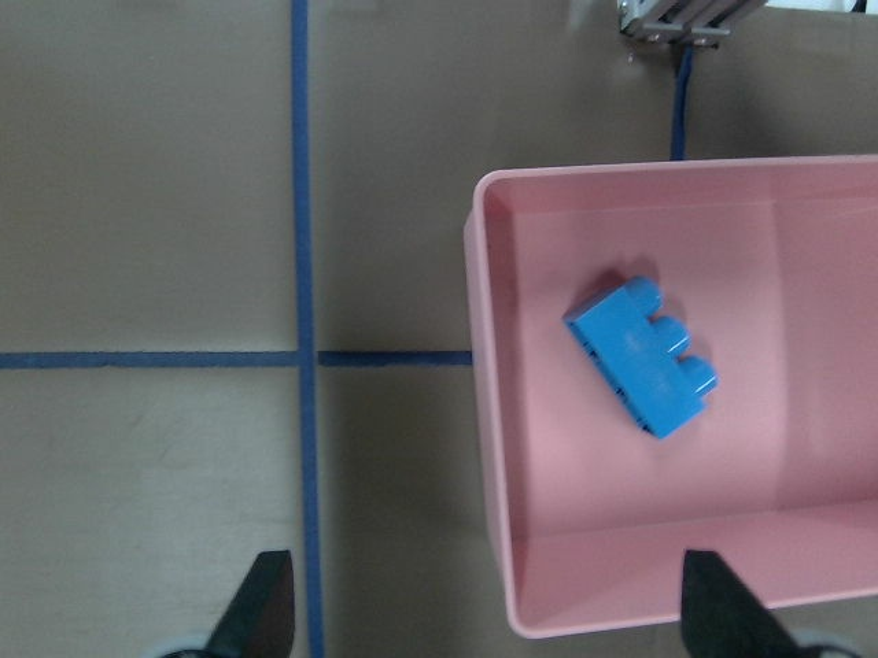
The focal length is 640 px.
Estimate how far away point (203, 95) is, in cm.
39.5
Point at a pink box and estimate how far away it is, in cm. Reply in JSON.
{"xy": [757, 247], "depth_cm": 43.3}
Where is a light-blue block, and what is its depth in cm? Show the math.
Location: (635, 350)
Edges: (605, 295), (689, 420)
Size in pixels = √((689 − 605)² + (420 − 295)²) = 151 px
Real size ≈ 9.6 cm
Distance from the camera = focal length × real size / size in pixels = 640 × 9.6 / 151 = 40.7 cm
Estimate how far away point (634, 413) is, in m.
0.403
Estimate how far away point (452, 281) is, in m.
0.417
